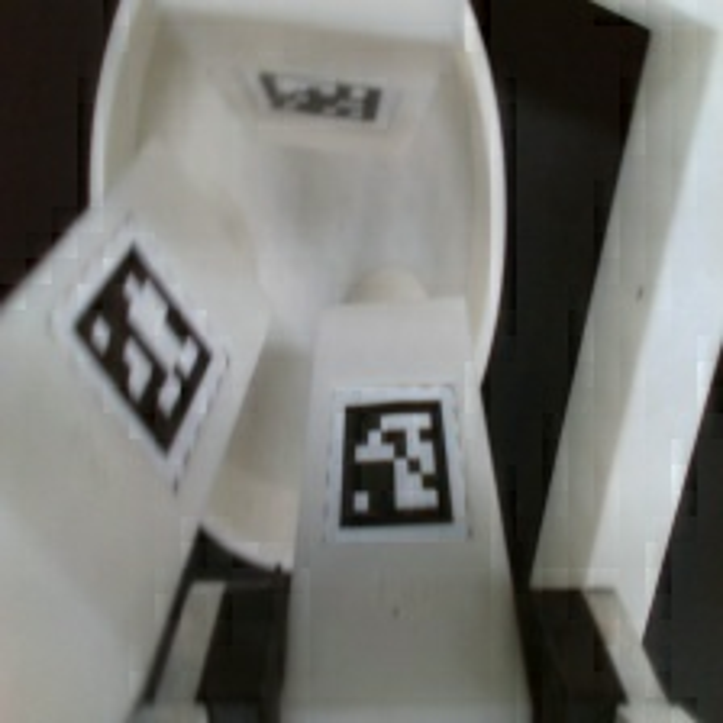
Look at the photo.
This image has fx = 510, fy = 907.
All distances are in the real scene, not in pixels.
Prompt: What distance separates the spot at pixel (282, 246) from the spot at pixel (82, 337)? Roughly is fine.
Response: 7cm

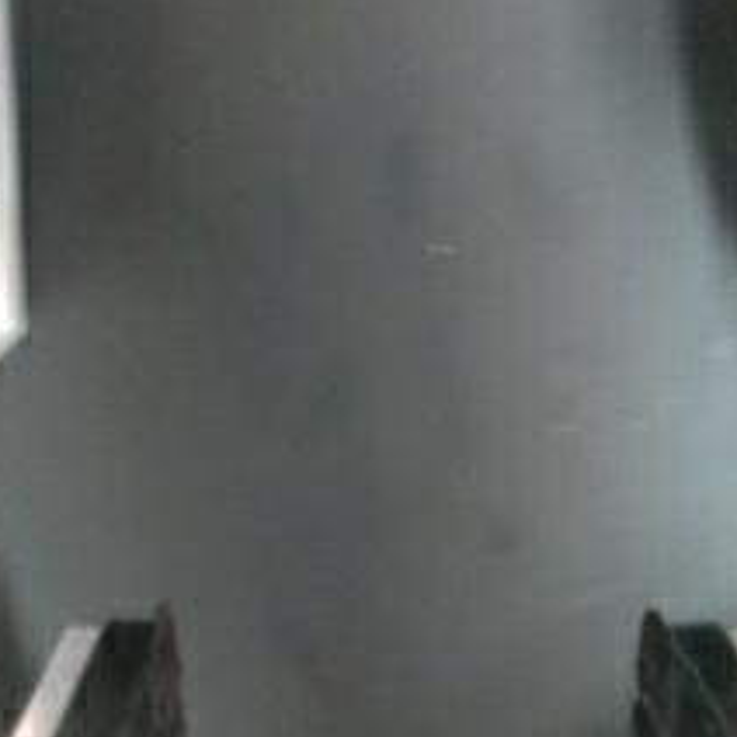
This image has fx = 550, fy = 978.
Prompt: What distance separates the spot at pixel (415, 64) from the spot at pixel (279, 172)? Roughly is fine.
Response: 4cm

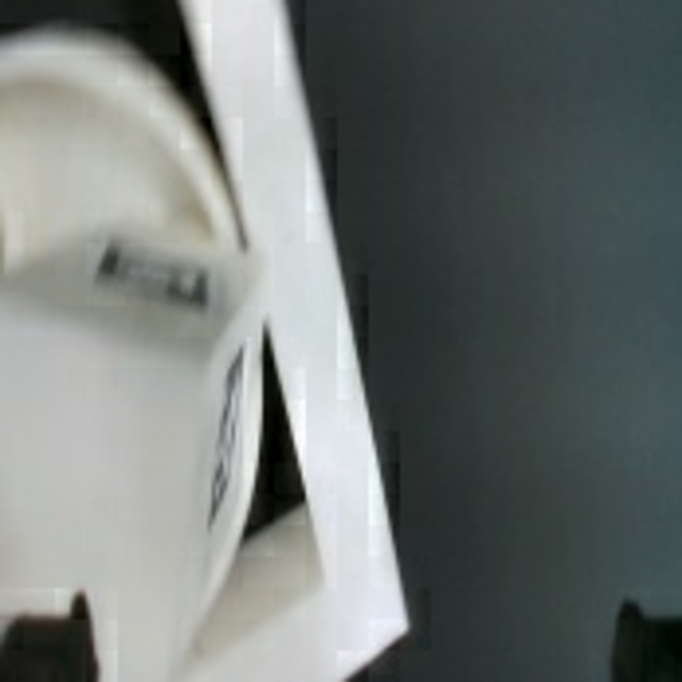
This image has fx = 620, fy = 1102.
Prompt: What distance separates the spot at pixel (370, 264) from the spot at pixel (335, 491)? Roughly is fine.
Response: 4cm

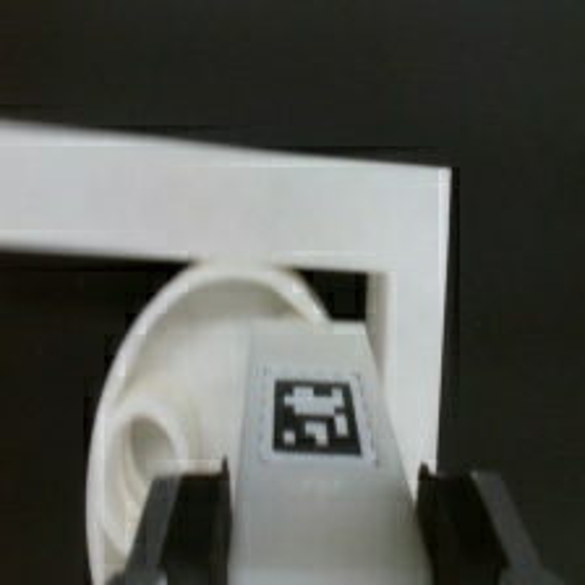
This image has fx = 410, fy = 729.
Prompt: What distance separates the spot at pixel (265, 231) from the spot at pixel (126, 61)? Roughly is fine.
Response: 7cm

